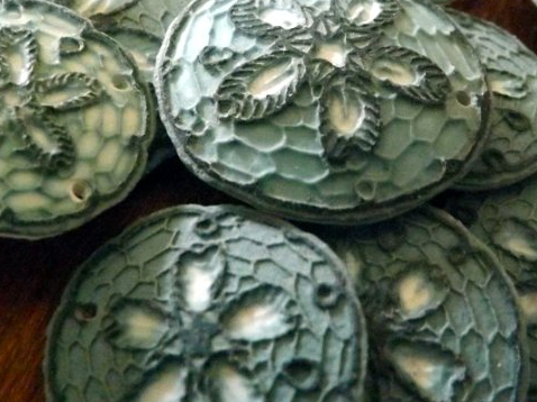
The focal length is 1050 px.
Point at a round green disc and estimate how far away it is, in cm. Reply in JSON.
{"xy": [0, 117], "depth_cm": 9.6}
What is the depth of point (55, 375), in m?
0.092
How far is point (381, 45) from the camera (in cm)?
10.5
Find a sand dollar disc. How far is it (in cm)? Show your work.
Position in the image: (320, 93)
Edge pixels: (156, 66), (484, 120)
Size in pixels = √((484 − 156)² + (120 − 66)²) = 332 px
Actual size ≈ 3.2 cm
Distance = focal length × actual size / size in pixels = 1050 × 3.2 / 332 = 10.1 cm
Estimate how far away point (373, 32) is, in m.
0.106
